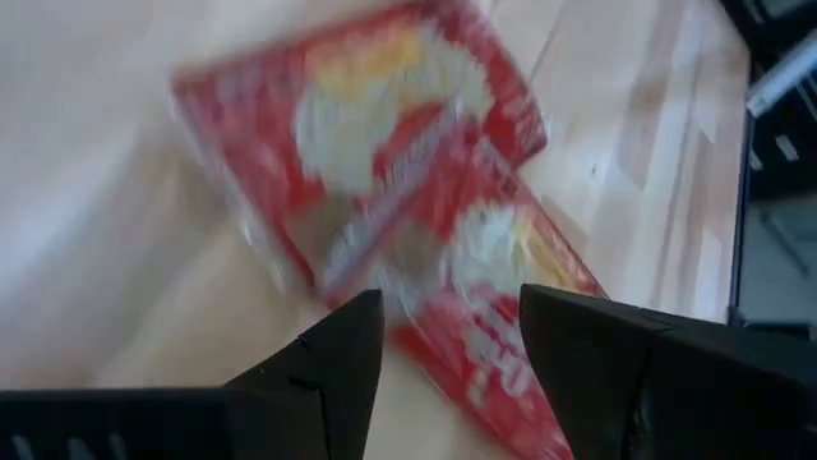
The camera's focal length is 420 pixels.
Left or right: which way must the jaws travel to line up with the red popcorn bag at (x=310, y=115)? Left.
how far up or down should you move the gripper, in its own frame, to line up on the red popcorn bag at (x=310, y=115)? Up by 0.044 metres.
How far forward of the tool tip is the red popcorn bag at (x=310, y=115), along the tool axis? 0.078 metres.
